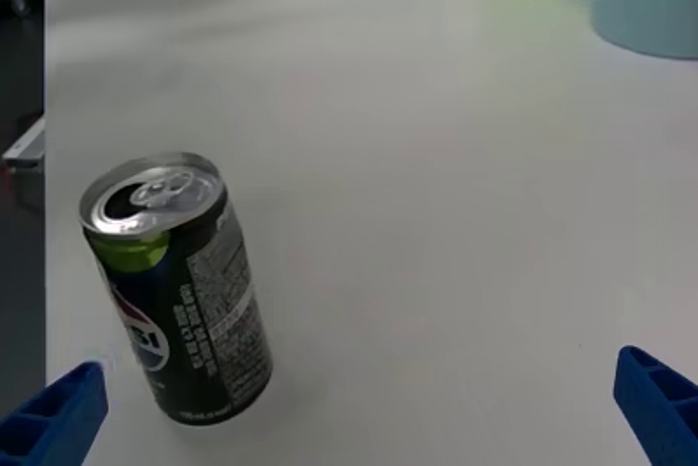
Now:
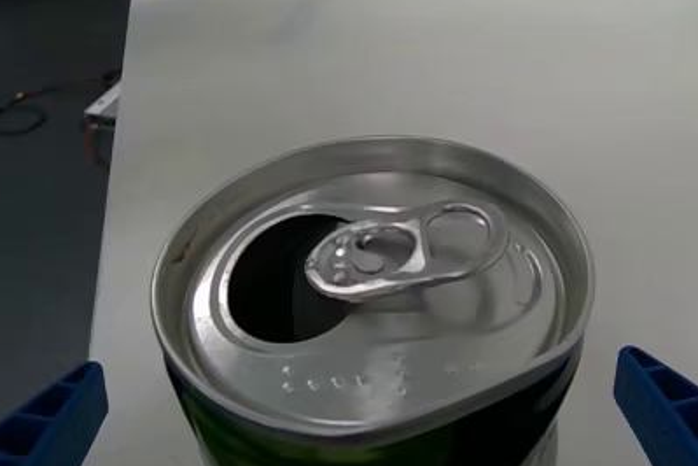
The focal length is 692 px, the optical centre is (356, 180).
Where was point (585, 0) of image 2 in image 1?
[377, 41]
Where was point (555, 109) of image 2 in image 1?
[340, 121]
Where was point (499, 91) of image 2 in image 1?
[307, 112]
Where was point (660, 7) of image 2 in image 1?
[426, 43]
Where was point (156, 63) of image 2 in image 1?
[73, 113]
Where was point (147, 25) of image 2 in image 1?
[63, 84]
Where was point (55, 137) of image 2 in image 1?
out of view
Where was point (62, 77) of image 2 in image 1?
out of view
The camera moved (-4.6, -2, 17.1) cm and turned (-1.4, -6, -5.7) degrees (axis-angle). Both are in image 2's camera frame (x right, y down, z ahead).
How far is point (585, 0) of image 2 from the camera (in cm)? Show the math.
Match in image 1: (377, 41)
Lens distortion: small
Corrected for the turn = (377, 41) rotated by (1.4, 6, 5.7) degrees = (465, 28)
Disparity in x = 465 - 585 = -120 px
Pixels from centre = 465 - 356 = 109 px
Depth = (focal length · move right - pixels from centre · move ahead) / disparity = (692 · (-4.6) - 109 · 17.1) / (-120) = (-3183.2 - 1863.9) / (-120) = -5047.1 / (-120) = 42.1 cm
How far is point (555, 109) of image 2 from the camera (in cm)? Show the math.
Match in image 1: (340, 121)
Lens distortion: small
Corrected for the turn = (340, 121) rotated by (1.4, 6, 5.7) degrees = (419, 106)
Disparity in x = 419 - 555 = -136 px
Pixels from centre = 419 - 356 = 63 px
Depth = (focal length · move right - pixels from centre · move ahead) / disparity = (692 · (-4.6) - 63 · 17.1) / (-136) = (-3183.2 - 1077.3) / (-136) = -4260.5 / (-136) = 31.3 cm
